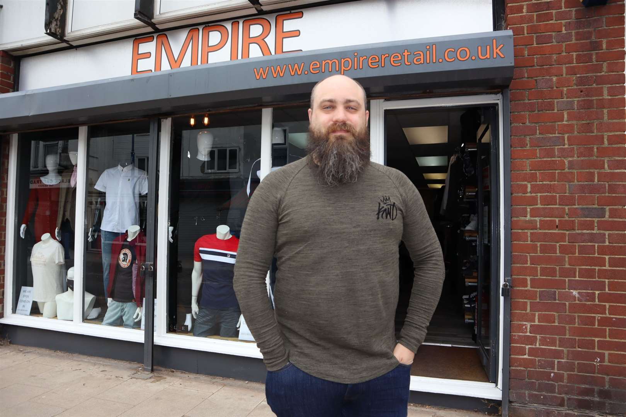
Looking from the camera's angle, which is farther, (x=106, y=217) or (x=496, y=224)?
(x=106, y=217)

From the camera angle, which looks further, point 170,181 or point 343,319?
point 170,181

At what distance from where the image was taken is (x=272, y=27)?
149 inches

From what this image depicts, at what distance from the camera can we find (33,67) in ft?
15.7

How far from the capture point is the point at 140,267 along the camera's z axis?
14.3ft

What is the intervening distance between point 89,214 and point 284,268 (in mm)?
4148

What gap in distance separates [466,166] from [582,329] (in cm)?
231

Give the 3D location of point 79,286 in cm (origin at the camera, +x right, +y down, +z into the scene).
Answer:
(-277, 92, 459)

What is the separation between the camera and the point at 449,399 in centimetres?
324

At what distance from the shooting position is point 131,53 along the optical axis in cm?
426

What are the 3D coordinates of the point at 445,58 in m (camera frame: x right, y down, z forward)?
(0.98, -1.11, 2.88)

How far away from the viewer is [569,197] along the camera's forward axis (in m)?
2.93

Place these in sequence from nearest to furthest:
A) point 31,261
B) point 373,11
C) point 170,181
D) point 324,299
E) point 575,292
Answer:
point 324,299 < point 575,292 < point 373,11 < point 170,181 < point 31,261

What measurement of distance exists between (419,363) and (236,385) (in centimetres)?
187

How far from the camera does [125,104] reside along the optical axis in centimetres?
374

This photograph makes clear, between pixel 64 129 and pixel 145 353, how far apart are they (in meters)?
2.93

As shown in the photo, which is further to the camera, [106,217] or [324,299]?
[106,217]

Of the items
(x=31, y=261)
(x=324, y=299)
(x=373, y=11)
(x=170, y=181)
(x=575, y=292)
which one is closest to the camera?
(x=324, y=299)

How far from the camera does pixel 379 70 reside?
300 cm

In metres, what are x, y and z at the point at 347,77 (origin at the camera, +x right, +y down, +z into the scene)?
(0.13, -0.49, 1.45)

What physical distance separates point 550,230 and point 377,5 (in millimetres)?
2389

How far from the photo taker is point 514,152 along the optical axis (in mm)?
3035

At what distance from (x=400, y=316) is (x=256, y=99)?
435 cm
